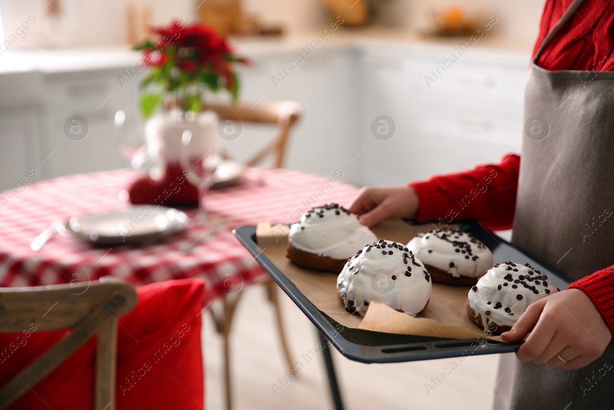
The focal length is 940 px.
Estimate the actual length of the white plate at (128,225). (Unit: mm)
about 248mm
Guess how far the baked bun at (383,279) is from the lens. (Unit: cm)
about 132.5cm
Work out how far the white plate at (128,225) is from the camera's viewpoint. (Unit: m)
about 1.930m
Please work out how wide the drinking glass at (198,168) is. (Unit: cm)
about 6.8cm
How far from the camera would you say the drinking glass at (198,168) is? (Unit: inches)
about 77.3in
